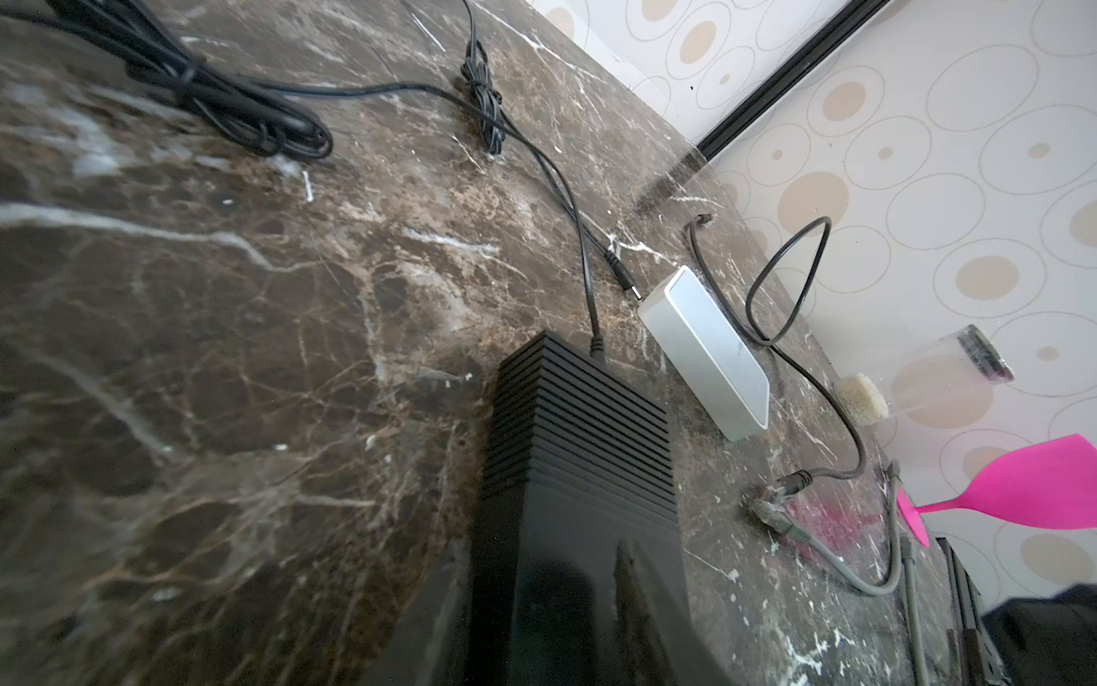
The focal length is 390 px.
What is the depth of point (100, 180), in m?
0.092
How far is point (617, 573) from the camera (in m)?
0.095
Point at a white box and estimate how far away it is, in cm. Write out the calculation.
Position in the image: (683, 318)
Endpoints: (659, 284), (763, 430)
Apparent size = sqrt((763 - 659)**2 + (430 - 284)**2) = 179 px
Physical size ~ 10.3 cm
Depth = focal length * physical size / apparent size = 390 * 10.3 / 179 = 22.4 cm
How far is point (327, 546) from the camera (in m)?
0.088
